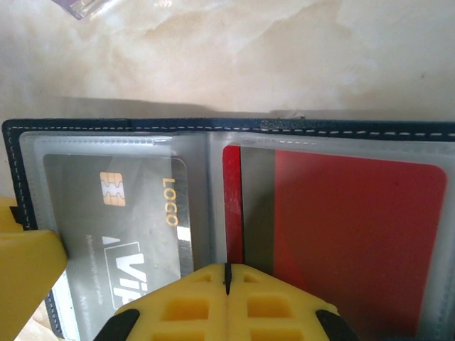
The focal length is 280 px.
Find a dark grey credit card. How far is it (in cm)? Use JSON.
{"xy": [121, 206], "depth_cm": 8.9}
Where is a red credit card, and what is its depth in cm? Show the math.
Location: (340, 226)
Edges: (227, 235), (431, 255)
Size in pixels = √((431 − 227)² + (255 − 235)²) = 205 px
Real size ≈ 5.3 cm
Distance from the camera = focal length × real size ÷ size in pixels = 280 × 5.3 ÷ 205 = 7.2 cm
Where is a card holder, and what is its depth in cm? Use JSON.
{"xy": [335, 207], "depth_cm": 7.2}
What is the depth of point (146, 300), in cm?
6.8
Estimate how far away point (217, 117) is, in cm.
8.6
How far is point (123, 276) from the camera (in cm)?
9.6
